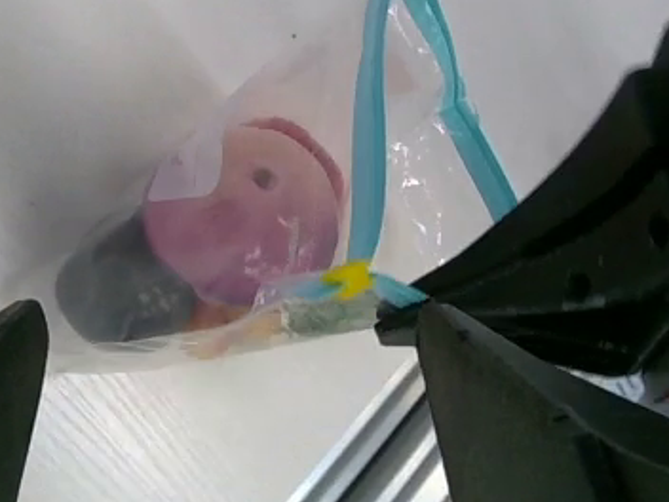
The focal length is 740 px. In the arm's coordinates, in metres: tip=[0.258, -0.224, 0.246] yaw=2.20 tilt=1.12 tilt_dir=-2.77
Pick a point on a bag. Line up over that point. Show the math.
Bag: at (244, 238)
Going straight down, the gripper lands at: (11, 346)
Offset right in the picture ≈ 0.058 m
Offset up in the picture ≈ 0.038 m
Picture right, in the arm's axes = (cos(yaw), sin(yaw)) = (cos(2.20), sin(2.20)) = (-0.589, 0.808)
Picture up, in the arm's axes = (-sin(yaw), cos(yaw)) = (-0.808, -0.589)
Move = offset right · picture right + offset up · picture up = 0.058 · (-0.589, 0.808) + 0.038 · (-0.808, -0.589) = (-0.065, 0.024) m
Target = tip + move = (0.258, -0.224) + (-0.065, 0.024) = (0.193, -0.200) m
Distance to move = √((-0.065)² + 0.024²) = 0.069 m
Lined up before moving (within 0.02 m)? 0.069 ≥ 0.02, so no
